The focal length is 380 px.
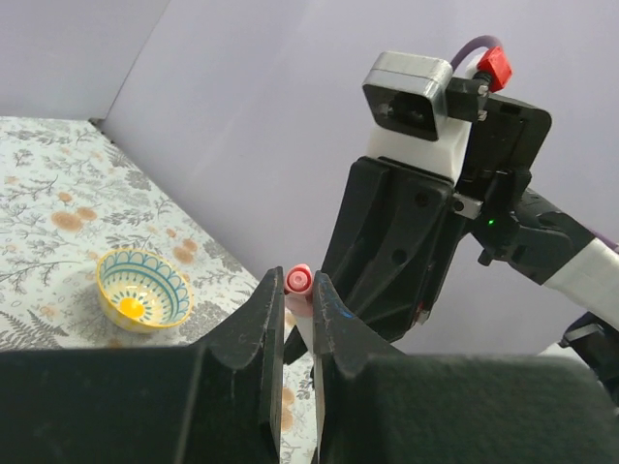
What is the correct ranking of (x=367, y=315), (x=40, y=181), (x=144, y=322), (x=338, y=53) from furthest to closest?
(x=338, y=53), (x=40, y=181), (x=144, y=322), (x=367, y=315)

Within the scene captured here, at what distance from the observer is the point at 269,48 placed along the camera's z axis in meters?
0.709

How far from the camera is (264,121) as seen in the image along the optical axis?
28.93 inches

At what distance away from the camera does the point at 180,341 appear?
1.621 ft

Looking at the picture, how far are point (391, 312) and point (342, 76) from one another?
0.570 metres

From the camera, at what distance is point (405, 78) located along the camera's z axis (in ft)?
0.633

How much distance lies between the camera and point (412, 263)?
20.7 centimetres

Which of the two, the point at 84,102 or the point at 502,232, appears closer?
the point at 502,232

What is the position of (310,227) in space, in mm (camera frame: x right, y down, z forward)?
(2, -9, 747)

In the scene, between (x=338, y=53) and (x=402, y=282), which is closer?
(x=402, y=282)

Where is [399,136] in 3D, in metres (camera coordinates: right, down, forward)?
(0.053, -0.056, 0.225)

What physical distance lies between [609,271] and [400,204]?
23.5cm

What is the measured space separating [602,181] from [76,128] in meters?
0.902

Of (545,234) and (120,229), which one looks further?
(120,229)

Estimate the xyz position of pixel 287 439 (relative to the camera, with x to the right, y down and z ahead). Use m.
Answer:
(-0.029, 0.274, 0.495)

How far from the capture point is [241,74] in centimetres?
73.1

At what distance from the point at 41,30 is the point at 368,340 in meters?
0.726

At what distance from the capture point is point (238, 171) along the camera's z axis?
766 millimetres

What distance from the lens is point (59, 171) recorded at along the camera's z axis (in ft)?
1.887

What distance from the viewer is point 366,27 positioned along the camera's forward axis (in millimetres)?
658

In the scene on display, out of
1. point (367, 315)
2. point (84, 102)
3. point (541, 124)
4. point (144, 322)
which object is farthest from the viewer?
point (84, 102)

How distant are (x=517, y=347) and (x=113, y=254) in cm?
69.8

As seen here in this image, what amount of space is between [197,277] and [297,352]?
45.2cm
